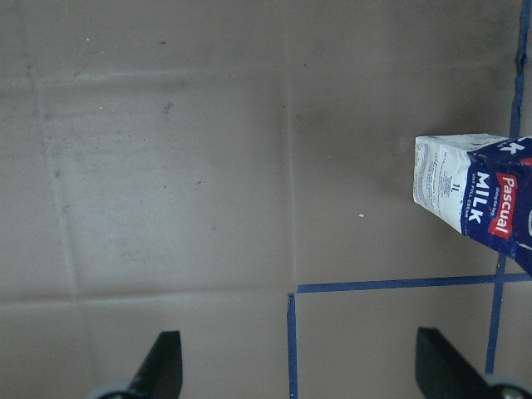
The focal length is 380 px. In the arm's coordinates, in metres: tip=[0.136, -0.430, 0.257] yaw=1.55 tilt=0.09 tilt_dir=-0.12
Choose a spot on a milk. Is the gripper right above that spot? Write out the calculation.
Milk: at (474, 204)
Spot straight below the gripper: (281, 210)
Error right in the image ≈ 0.143 m
Error up in the image ≈ 0.028 m
Image right, in the arm's axes = (cos(yaw), sin(yaw)) = (cos(1.55), sin(1.55)) = (0.021, 1.000)
Image up, in the arm's axes = (-sin(yaw), cos(yaw)) = (-1.000, 0.021)
Move = error right * image right + error up * image up = 0.143 * (0.021, 1.000) + 0.028 * (-1.000, 0.021) = (-0.025, 0.144) m
New position = tip + move = (0.136, -0.430) + (-0.025, 0.144) = (0.111, -0.286) m
Length of the move = sqrt((-0.025)^2 + 0.144^2) = 0.146 m
Lined up (within 0.02 m)? 0.146 >= 0.02, so no
